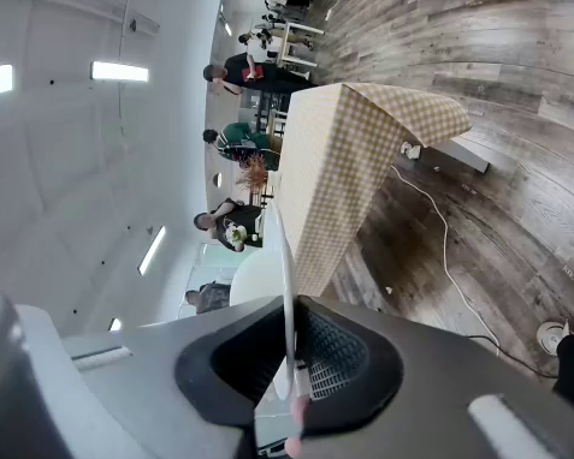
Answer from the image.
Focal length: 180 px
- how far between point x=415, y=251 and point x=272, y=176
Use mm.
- Approximately 899 millimetres
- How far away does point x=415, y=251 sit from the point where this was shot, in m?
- Approximately 0.855 metres
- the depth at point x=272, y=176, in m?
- Approximately 1.002 metres
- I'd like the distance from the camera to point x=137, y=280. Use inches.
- Approximately 132.2 inches
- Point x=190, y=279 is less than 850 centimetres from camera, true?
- Yes
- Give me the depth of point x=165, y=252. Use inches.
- Approximately 167.2 inches
